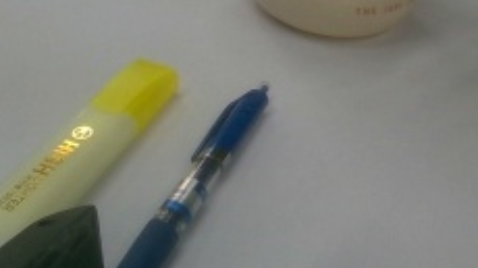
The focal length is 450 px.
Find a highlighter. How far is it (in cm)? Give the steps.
Position in the image: (46, 185)
Opposite edges: (40, 149), (82, 195)
Apparent size = sqrt((82 - 40)**2 + (195 - 149)**2) = 62 px
Real size ~ 2.3 cm
Depth = focal length * real size / apparent size = 450 * 2.3 / 62 = 16.7 cm
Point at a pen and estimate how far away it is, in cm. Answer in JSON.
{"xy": [150, 250], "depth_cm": 14.7}
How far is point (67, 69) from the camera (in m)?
0.221
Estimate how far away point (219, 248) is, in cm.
16.0
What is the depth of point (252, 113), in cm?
20.1
